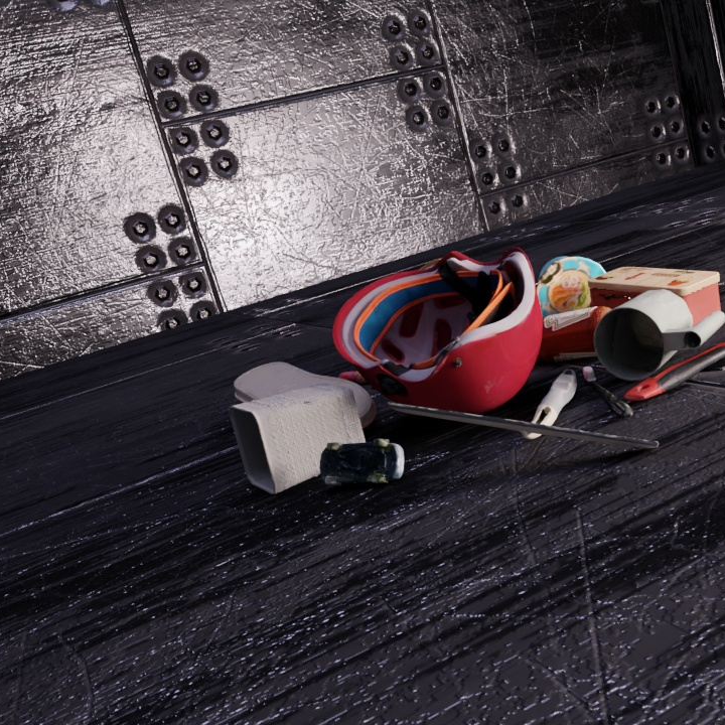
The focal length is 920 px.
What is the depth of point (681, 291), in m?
1.31
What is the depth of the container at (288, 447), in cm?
99.3
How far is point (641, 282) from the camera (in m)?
1.18
